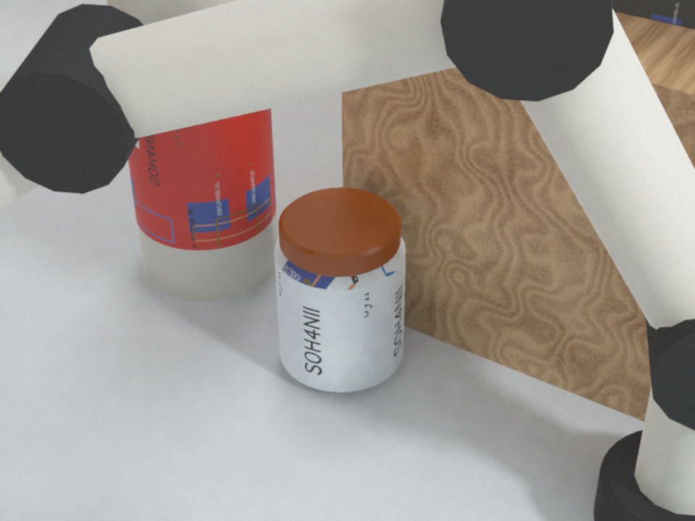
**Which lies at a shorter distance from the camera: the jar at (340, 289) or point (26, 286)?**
the jar at (340, 289)

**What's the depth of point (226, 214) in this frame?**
72.5 cm

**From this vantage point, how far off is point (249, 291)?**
76.8 cm

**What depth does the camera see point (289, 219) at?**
65.9 cm

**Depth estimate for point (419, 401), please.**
68.8 cm

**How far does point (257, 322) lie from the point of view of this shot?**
74.5 cm

